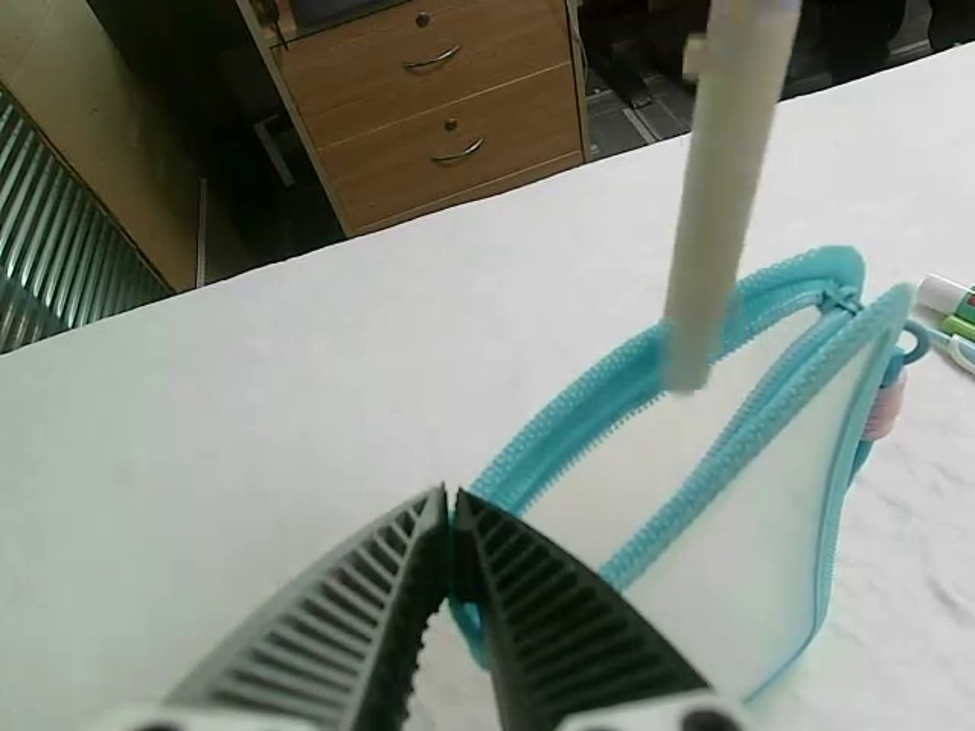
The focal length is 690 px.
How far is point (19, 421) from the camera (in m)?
0.598
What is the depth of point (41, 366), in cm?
63.9
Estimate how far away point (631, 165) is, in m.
0.628
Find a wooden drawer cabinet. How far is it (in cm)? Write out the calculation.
Location: (436, 116)
Edges: (297, 118), (572, 35)
Apparent size = sqrt((572 - 297)**2 + (118 - 35)**2) = 287 px
True size ~ 63.8 cm
Depth = focal length * true size / apparent size = 690 * 63.8 / 287 = 153.4 cm
